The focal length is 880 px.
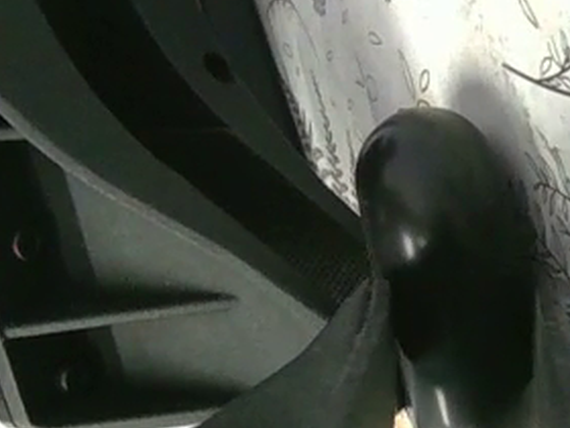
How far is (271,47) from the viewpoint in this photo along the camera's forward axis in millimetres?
297

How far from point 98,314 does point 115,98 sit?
53 mm

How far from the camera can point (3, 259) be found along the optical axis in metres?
0.184

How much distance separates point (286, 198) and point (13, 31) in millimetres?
60

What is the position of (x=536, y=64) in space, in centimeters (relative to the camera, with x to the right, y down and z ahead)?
(3.9, -2.3, 13.2)

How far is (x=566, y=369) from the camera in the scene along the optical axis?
0.315 ft

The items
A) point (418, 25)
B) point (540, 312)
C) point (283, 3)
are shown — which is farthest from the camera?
point (283, 3)

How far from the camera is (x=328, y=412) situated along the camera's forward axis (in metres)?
0.090

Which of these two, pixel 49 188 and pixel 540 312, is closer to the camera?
pixel 540 312

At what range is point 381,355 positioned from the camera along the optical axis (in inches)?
4.17

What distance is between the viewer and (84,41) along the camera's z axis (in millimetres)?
207

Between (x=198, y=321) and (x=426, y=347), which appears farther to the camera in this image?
(x=198, y=321)

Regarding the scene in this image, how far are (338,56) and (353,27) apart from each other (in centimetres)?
1.7

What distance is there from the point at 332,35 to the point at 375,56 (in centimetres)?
2.9

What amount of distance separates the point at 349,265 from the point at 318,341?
72 millimetres

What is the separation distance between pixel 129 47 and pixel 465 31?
0.081 m

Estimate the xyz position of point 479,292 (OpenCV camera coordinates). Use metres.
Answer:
(0.031, 0.012, 0.137)

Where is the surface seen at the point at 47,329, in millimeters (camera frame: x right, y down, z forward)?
(-44, 22, 182)

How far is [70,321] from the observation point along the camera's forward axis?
181 mm

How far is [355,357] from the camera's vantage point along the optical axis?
0.345ft

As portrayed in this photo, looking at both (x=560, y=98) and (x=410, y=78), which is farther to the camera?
(x=410, y=78)

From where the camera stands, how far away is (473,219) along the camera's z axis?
13.5cm

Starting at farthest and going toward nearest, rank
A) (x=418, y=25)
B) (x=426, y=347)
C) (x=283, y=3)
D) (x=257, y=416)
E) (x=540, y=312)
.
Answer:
1. (x=283, y=3)
2. (x=418, y=25)
3. (x=426, y=347)
4. (x=540, y=312)
5. (x=257, y=416)
